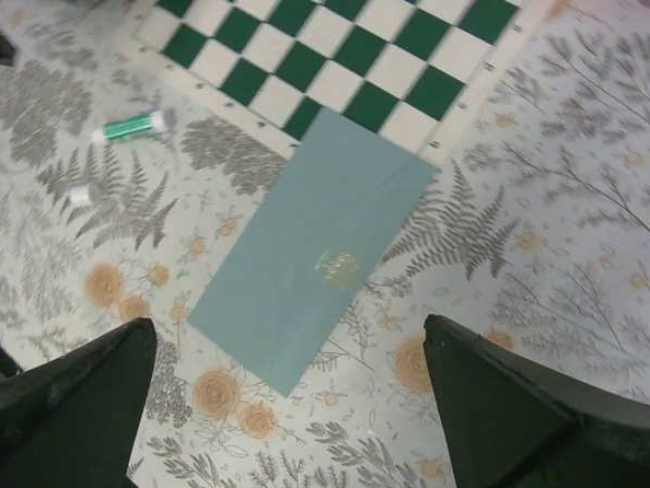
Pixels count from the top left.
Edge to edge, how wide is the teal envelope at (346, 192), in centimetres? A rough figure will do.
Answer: approx. 11cm
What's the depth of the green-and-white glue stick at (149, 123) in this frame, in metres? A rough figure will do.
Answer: approx. 0.43m
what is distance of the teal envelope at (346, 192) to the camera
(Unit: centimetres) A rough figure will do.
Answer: approx. 39cm
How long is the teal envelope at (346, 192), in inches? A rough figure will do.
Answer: approx. 9in
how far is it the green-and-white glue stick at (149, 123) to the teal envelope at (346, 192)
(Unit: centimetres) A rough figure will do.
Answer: approx. 19cm
